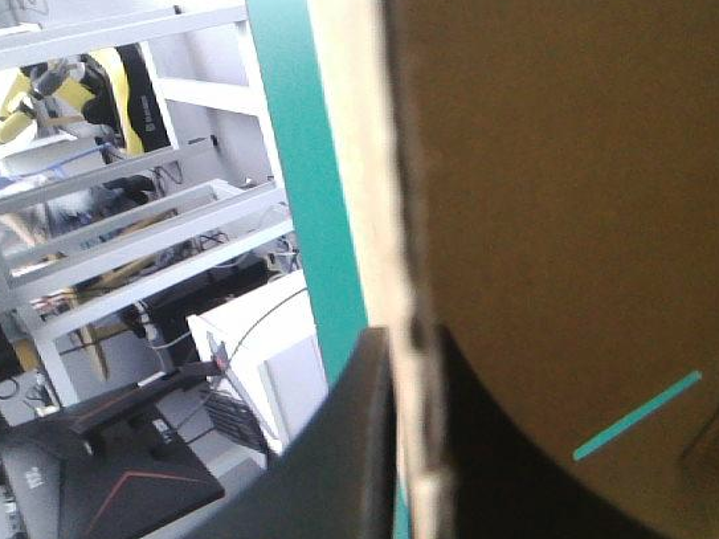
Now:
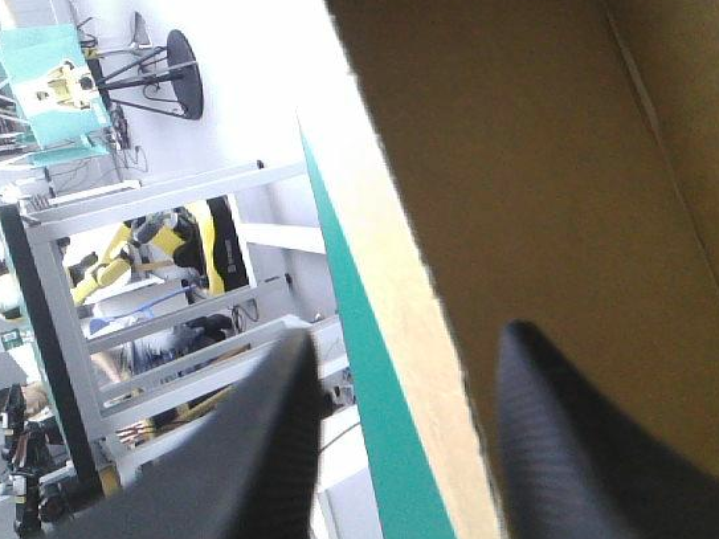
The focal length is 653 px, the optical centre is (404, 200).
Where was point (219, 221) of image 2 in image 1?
[132, 74]
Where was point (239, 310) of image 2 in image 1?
[161, 172]
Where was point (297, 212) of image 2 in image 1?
[221, 67]
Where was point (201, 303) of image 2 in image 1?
[119, 164]
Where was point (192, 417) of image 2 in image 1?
[119, 283]
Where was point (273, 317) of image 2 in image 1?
[199, 180]
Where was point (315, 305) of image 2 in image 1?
[246, 170]
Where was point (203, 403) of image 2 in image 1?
[129, 267]
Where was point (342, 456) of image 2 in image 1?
[279, 328]
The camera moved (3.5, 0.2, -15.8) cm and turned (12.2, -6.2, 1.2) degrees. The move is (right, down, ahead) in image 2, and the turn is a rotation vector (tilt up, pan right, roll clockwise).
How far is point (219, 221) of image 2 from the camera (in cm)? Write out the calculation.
In image 1: (132, 74)
Lens distortion: small
Corrected for the turn = (132, 74) rotated by (-12.2, 6.2, -1.2) degrees = (215, 221)
Parallax in x = 215 - 219 = -4 px, too small to triangulate
Depth by eye ≈ 372.5 cm
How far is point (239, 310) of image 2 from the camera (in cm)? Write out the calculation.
In image 1: (161, 172)
Lens distortion: small
Corrected for the turn = (161, 172) rotated by (-12.2, 6.2, -1.2) degrees = (237, 315)
Parallax in y = 315 - 310 = 5 px, too small to triangulate
Depth by eye ≈ 400.0 cm
